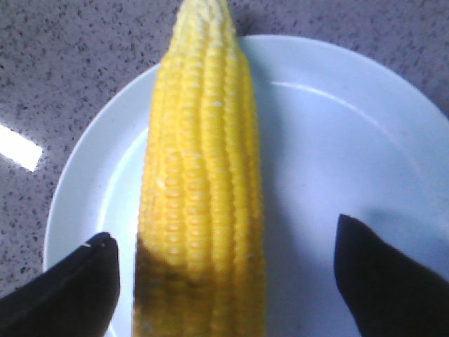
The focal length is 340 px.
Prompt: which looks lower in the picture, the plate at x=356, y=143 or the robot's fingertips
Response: the robot's fingertips

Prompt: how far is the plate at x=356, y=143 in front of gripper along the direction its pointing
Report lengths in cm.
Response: 4.7 centimetres

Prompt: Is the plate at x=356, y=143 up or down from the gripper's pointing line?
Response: up

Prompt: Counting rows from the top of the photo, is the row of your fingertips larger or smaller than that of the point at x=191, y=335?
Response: smaller

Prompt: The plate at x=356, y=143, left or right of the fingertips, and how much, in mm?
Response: 55 millimetres right

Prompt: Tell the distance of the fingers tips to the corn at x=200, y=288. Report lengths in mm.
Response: 15 millimetres

